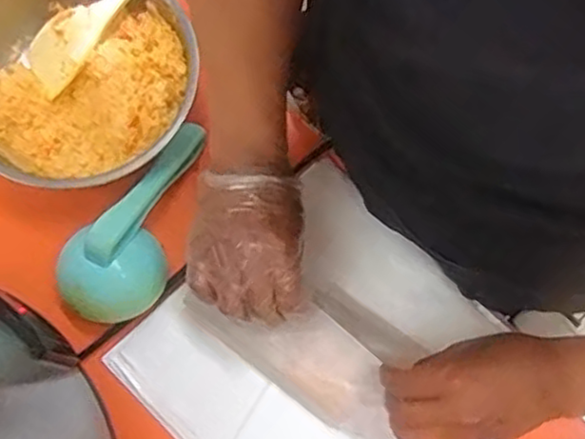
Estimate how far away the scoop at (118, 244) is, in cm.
61.4
